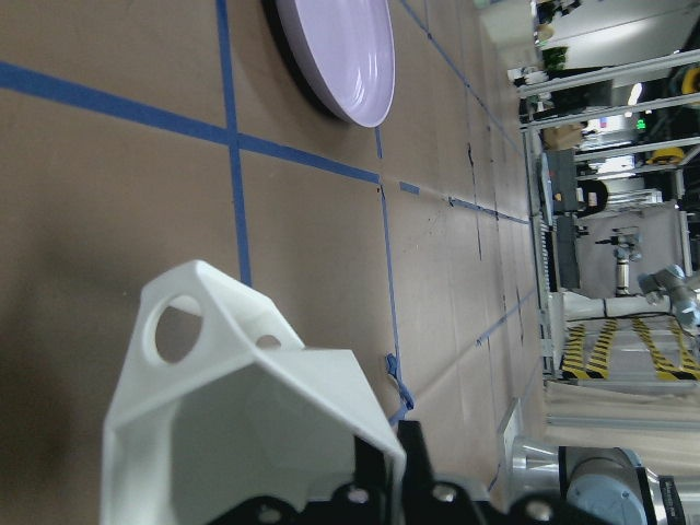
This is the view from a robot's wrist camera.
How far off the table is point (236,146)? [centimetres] 0.0
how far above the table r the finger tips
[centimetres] 12.7
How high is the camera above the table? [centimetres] 18.8
